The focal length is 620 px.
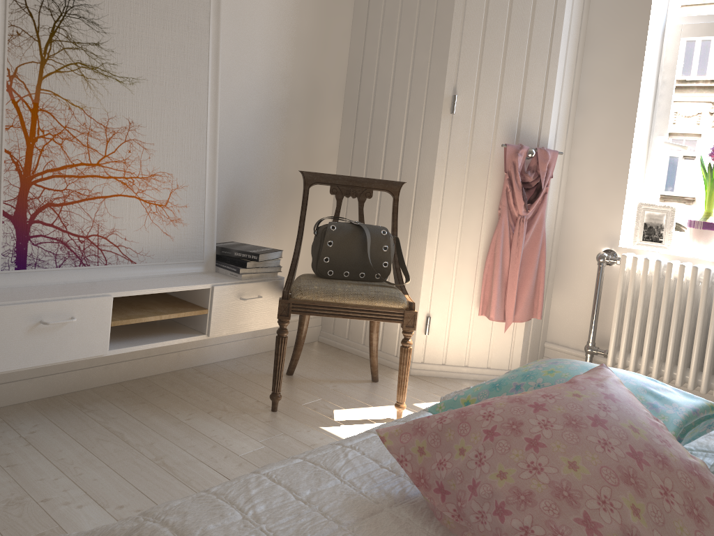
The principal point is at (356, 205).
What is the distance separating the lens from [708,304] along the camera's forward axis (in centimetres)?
260

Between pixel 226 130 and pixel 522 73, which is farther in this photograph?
pixel 522 73

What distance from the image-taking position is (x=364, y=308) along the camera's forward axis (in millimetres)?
2298

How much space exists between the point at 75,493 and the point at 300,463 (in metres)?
1.07

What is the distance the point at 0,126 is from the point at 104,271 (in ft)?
1.90

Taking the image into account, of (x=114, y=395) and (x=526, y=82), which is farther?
(x=526, y=82)

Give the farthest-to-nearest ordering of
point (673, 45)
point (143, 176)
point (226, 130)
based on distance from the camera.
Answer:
point (673, 45) → point (226, 130) → point (143, 176)

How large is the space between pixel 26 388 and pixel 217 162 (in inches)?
41.6

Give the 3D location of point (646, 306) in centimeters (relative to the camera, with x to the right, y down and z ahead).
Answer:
(128, 45, 273)

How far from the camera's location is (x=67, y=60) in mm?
2042

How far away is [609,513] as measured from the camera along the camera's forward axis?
63cm

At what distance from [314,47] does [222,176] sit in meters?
0.82

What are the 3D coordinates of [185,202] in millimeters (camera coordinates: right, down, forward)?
(-667, -15, 2397)

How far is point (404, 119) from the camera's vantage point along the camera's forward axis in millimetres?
2947

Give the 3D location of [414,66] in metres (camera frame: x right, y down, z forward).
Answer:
(0.27, -0.66, 2.92)

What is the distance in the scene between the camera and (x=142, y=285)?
2140 mm

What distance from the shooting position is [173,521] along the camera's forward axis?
0.70 metres

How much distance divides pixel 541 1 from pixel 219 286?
191cm

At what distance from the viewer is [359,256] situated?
2.42 meters

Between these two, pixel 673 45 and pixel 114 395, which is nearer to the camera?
pixel 114 395

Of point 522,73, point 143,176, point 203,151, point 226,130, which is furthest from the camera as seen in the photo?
point 522,73

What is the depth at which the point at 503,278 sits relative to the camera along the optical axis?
284cm

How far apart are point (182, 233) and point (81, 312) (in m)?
0.56
